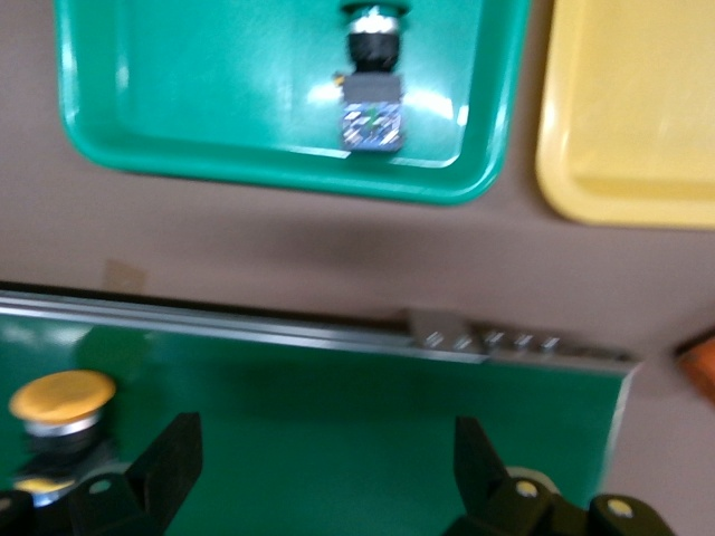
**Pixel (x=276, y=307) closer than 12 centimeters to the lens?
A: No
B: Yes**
A

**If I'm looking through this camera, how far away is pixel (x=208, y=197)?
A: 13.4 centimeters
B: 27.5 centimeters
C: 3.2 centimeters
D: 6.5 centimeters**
B

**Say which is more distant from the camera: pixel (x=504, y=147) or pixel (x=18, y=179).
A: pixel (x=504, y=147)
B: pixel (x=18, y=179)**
B

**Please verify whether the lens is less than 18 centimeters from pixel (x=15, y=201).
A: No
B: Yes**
A

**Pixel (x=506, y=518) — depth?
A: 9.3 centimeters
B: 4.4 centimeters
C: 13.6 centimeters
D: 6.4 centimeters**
A

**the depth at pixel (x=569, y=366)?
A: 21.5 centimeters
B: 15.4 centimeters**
A

